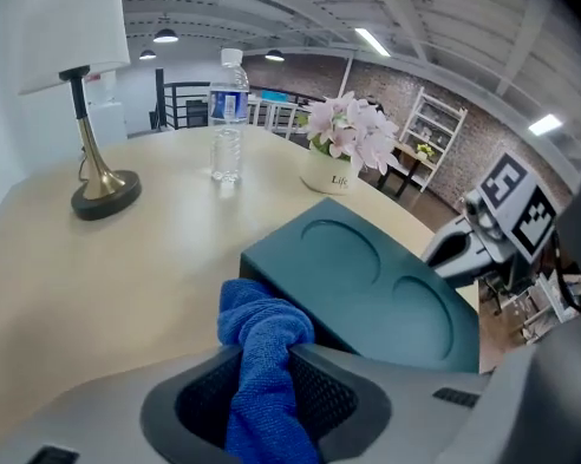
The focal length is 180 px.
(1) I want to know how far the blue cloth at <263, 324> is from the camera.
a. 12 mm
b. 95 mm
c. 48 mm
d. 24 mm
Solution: b.
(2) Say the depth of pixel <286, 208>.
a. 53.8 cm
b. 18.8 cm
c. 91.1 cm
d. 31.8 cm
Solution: d.
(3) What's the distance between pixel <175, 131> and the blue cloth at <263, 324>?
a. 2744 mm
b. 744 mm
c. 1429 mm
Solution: b.
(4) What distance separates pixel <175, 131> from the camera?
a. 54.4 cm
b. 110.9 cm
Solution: a.
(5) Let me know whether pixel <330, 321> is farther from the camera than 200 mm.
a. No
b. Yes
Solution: a.
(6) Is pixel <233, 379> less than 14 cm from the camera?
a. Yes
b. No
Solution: a.
